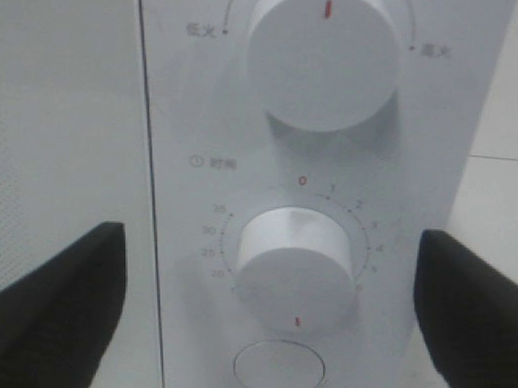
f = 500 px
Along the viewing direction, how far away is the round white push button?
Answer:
about 7.6 in
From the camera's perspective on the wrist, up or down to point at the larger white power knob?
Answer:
up
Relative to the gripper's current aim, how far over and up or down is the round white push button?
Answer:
right 0.1 in, down 3.2 in
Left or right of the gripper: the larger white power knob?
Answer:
right
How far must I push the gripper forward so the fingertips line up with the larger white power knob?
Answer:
about 0.4 in
